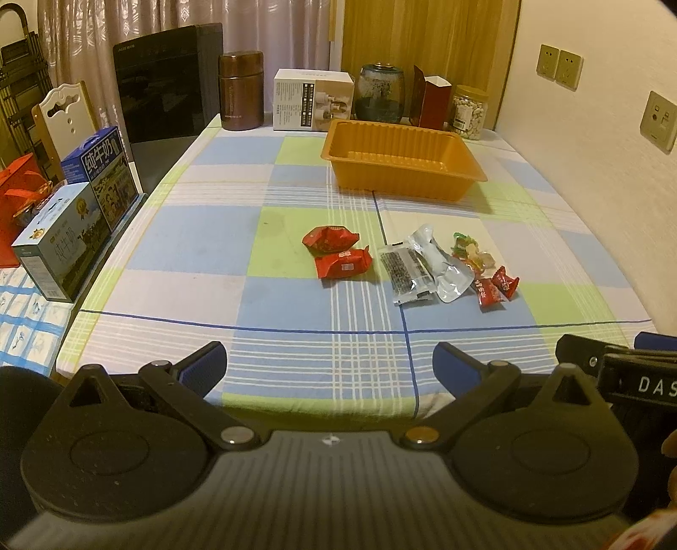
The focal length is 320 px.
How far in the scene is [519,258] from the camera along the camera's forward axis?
1.372 ft

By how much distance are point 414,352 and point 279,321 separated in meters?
0.141

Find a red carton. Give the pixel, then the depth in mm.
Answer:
(432, 102), 680 mm

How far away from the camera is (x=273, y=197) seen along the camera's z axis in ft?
1.610

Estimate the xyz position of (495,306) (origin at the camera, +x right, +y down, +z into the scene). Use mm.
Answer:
(201, 47, 348)

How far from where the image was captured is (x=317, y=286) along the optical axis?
0.362 m

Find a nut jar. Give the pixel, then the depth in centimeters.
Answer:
(468, 112), 71.1 centimeters

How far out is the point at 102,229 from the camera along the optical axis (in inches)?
29.64

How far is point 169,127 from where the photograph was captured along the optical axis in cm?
88.2

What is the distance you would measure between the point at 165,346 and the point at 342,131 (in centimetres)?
52.2

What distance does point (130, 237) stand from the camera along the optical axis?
40.5cm

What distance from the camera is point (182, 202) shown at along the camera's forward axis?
47.5cm

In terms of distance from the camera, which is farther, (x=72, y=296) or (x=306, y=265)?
(x=72, y=296)

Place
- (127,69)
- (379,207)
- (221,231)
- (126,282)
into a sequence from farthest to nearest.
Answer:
(127,69)
(379,207)
(221,231)
(126,282)

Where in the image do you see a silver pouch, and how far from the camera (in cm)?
(444, 267), 36.8 cm

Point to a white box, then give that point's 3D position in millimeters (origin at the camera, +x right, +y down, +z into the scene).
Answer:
(311,100), at (-43, -386, 655)

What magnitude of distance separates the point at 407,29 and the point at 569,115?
470 mm

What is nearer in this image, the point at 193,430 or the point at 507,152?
the point at 193,430

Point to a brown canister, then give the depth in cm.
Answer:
(241, 91), 63.7 cm

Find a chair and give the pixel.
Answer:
[68,119]

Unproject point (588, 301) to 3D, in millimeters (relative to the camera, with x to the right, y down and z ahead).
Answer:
(386, 49, 356)

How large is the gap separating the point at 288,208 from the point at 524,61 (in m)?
0.804

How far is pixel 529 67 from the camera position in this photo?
2.006ft
